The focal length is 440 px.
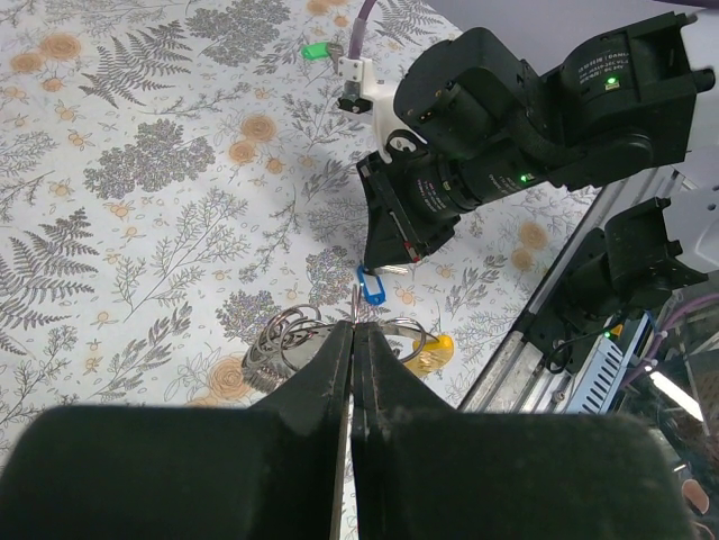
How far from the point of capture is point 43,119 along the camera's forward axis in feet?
1.474

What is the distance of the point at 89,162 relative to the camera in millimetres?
443

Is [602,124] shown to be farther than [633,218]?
No

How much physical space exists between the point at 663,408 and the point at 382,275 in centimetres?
35.5

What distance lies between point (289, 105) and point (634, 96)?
39.6cm

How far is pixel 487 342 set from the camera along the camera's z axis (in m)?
0.470

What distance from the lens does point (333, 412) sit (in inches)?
2.90

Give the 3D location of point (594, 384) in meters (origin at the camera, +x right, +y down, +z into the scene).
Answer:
(0.259, 0.120, 0.481)

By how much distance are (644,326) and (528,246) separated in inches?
6.78

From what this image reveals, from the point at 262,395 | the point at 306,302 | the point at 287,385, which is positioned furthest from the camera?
the point at 306,302

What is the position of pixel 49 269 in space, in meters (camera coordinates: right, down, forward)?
(-0.284, -0.006, 0.393)

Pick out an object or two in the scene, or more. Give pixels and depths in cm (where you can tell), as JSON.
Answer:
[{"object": "yellow tag", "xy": [433, 352]}, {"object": "keyring", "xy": [290, 339]}, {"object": "blue key", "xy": [371, 285], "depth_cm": 46.2}]

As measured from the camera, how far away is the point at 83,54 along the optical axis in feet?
1.615

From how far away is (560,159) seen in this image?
26.9 centimetres

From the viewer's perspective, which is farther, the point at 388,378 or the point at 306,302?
the point at 306,302

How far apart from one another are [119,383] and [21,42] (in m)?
0.404

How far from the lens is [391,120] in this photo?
1.144 ft

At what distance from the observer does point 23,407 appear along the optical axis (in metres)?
0.347
